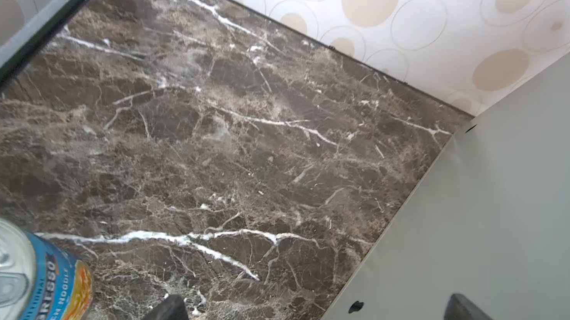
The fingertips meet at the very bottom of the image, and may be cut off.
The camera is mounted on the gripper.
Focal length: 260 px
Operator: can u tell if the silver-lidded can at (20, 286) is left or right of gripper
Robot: left
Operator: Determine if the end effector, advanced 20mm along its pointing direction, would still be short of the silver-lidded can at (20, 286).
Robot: yep
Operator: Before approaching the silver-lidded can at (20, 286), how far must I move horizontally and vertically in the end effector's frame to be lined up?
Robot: left: 164mm, then down: 36mm
